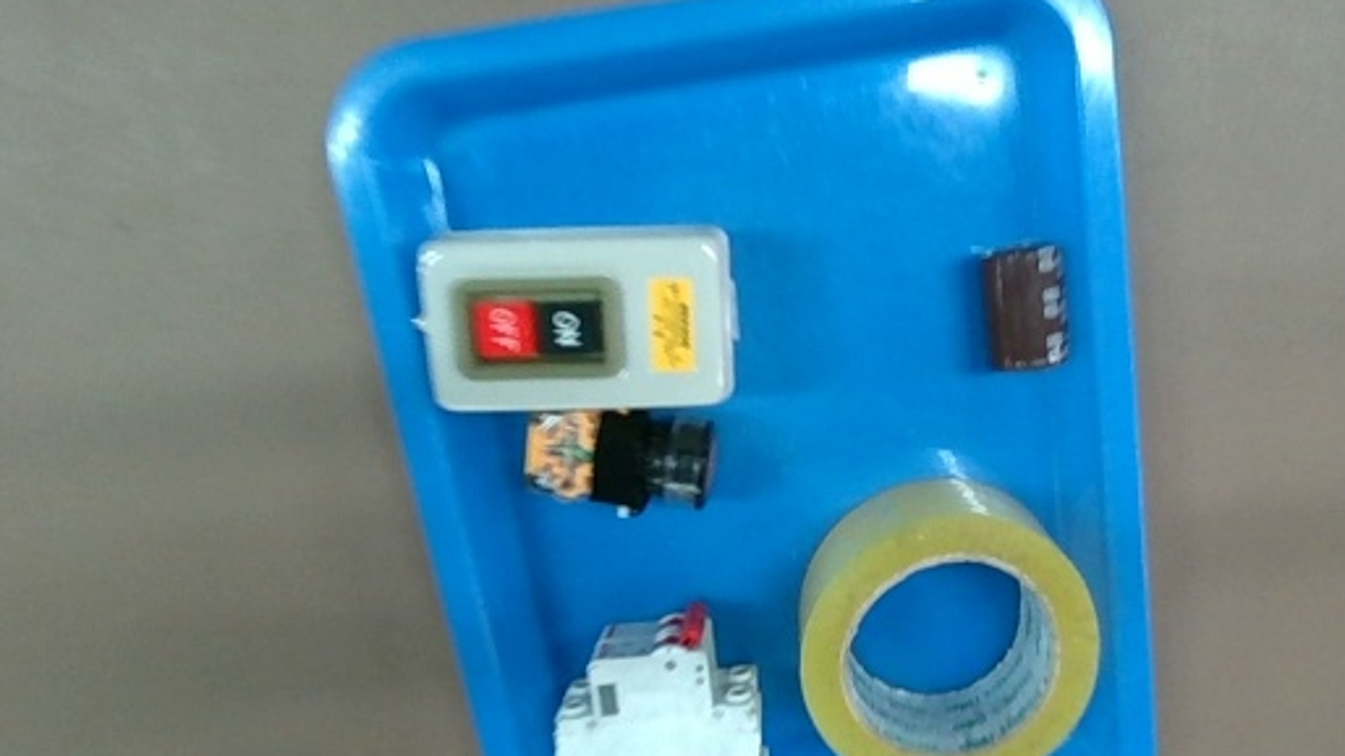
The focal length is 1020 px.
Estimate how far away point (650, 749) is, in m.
0.393
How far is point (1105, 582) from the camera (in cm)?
39.0
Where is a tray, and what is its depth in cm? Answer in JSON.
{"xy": [731, 19], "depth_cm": 33.3}
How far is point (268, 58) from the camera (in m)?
0.355
